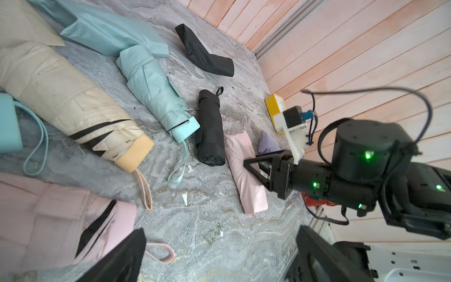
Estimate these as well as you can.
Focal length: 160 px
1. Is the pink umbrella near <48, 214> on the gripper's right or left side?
Left.
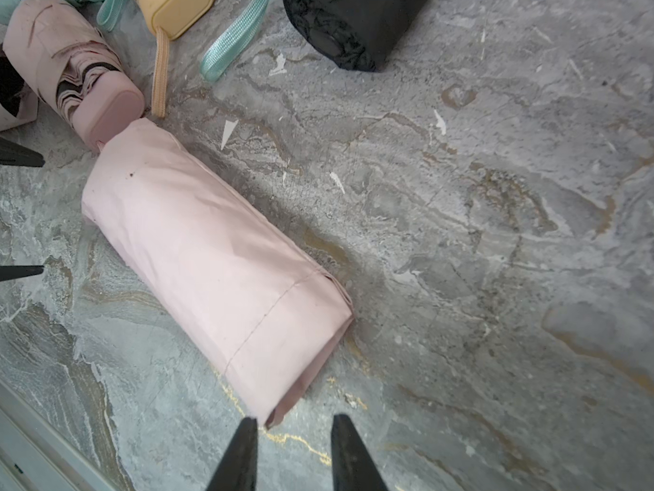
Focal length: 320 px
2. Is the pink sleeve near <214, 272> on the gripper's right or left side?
Left.
